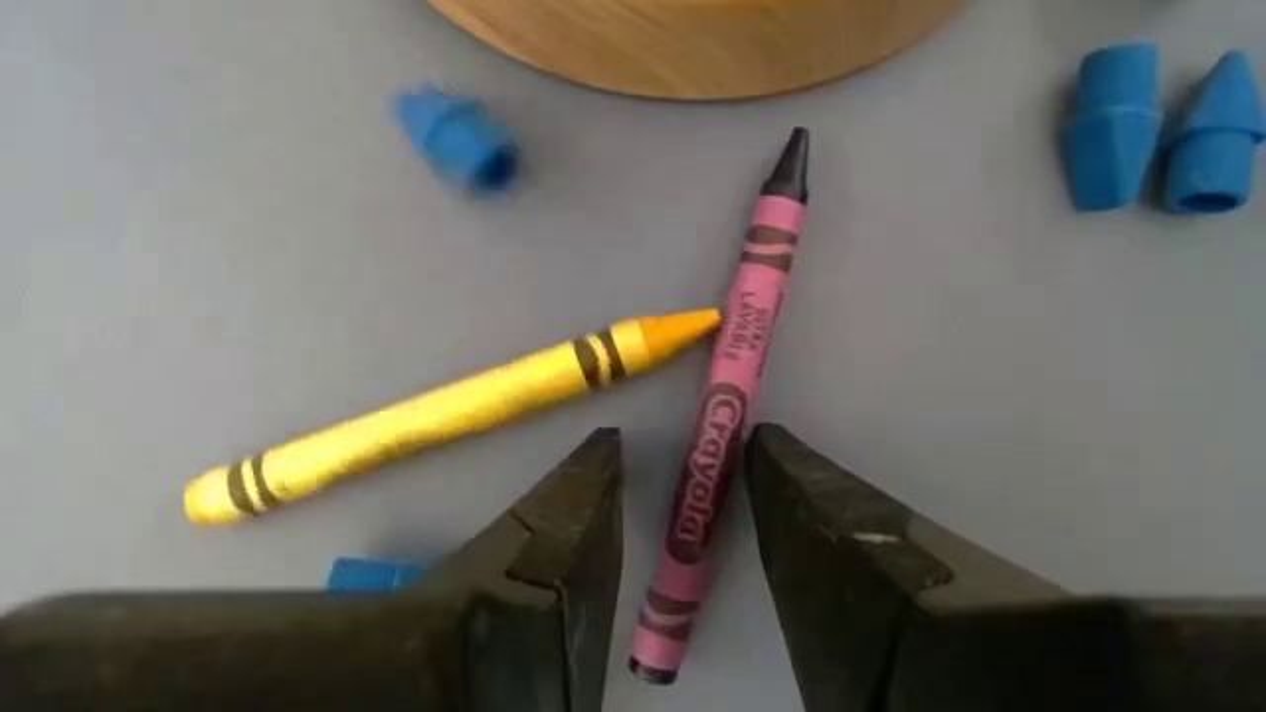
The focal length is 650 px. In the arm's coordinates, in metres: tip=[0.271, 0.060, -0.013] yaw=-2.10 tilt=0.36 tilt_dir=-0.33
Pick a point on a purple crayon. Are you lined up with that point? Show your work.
Purple crayon: at (721, 396)
Going straight down, the gripper lands at: (693, 463)
Offset right in the image ≈ 0.005 m
Offset up in the image ≈ 0.012 m
Image right, in the arm's axes = (cos(yaw), sin(yaw)) = (cos(-2.10), sin(-2.10)) = (-0.505, -0.863)
Image up, in the arm's axes = (-sin(yaw), cos(yaw)) = (0.863, -0.505)
Move = offset right × image right + offset up × image up = 0.005 × (-0.505, -0.863) + 0.012 × (0.863, -0.505) = (0.008, -0.010) m
New position = tip + move = (0.271, 0.060) + (0.008, -0.010) = (0.279, 0.050) m
Distance to move = √(0.008² + (-0.010)²) = 0.013 m
Lined up (within 0.02 m)? 0.013 < 0.02, so yes
